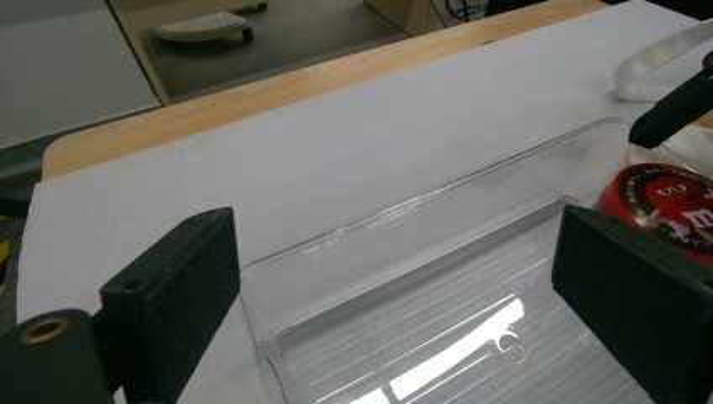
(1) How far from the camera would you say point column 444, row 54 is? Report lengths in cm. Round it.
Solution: Approx. 48 cm
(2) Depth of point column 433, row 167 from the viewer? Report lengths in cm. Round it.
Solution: Approx. 32 cm
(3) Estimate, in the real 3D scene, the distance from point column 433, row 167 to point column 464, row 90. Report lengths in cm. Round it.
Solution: Approx. 13 cm
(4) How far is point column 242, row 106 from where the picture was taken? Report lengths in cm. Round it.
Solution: Approx. 41 cm
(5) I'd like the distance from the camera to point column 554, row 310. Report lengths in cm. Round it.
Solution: Approx. 23 cm
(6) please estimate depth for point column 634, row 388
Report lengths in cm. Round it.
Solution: Approx. 20 cm
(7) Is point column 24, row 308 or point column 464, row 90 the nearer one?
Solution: Point column 24, row 308
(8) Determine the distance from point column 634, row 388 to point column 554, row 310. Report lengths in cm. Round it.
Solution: Approx. 5 cm
